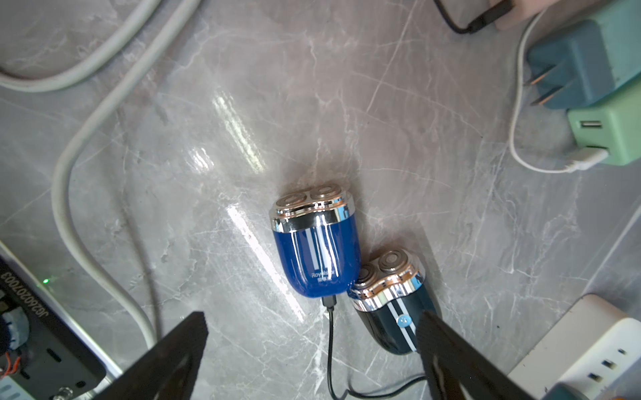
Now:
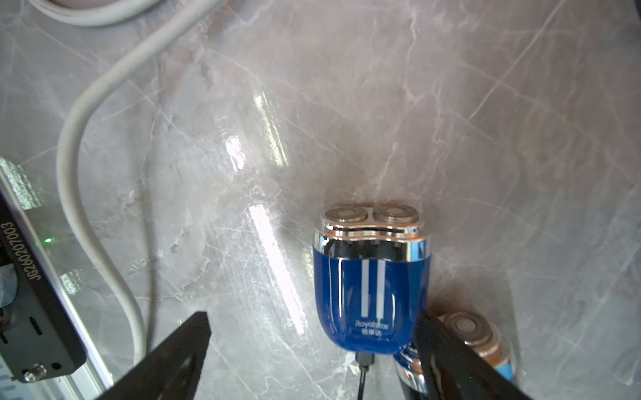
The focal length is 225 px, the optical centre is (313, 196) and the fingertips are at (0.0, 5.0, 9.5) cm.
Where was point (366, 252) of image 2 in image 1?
[308, 222]
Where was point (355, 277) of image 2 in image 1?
[304, 242]
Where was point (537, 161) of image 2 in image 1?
[419, 132]
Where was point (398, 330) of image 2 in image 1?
[342, 273]
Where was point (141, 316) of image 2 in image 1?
[149, 321]
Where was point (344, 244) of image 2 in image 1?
[291, 220]
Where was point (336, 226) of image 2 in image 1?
[284, 210]
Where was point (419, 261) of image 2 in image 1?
[345, 219]
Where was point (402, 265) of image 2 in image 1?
[334, 225]
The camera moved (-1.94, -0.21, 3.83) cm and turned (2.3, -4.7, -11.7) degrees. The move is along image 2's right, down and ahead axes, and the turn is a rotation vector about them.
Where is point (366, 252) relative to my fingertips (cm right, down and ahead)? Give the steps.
Same point in image 1: (308, 222)
Lens distortion: small
With the camera's turn undone = (308, 222) rotated by (-2.3, 4.7, 11.7) degrees = (320, 231)
Disparity in x = 320 - 366 = -46 px
Pixels from centre = 320 - 313 = 7 px
Depth = (focal length * move right - pixels from centre * move ahead) / disparity = (225 * (-1.94) - 7 * 3.83) / (-46) = (-436.5 - 26.81) / (-46) = -463.31 / (-46) = 10.1 cm
Right of the camera = (x - centre x) * depth / focal length = (366 - 313) * 10.1 / 225 = 2.4 cm
Down from the camera = (y - centre y) * depth / focal length = (252 - 196) * 10.1 / 225 = 2.5 cm
Offset = (right, down, depth) - fingertips = (2.4, 2.5, 10.1) - (0.0, 5.0, 9.5) = (2.4, -2.5, 0.6) cm
Is that point where the fingertips would close? no
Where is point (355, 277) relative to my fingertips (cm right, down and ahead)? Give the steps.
Same point in image 1: (304, 242)
Lens distortion: small
With the camera's turn undone = (304, 242) rotated by (-2.3, 4.7, 11.7) degrees = (312, 250)
Disparity in x = 312 - 355 = -43 px
Pixels from centre = 312 - 313 = -1 px
Depth = (focal length * move right - pixels from centre * move ahead) / disparity = (225 * (-1.94) - (-1) * 3.83) / (-43) = (-436.5 - (-3.83)) / (-43) = -432.67 / (-43) = 10.1 cm
Right of the camera ≈ 1.9 cm
Down from the camera ≈ 3.4 cm
Offset = (right, down, depth) - fingertips = (1.9, 3.4, 10.1) - (0.0, 5.0, 9.5) = (1.9, -1.6, 0.6) cm
Is that point where the fingertips would close? maybe
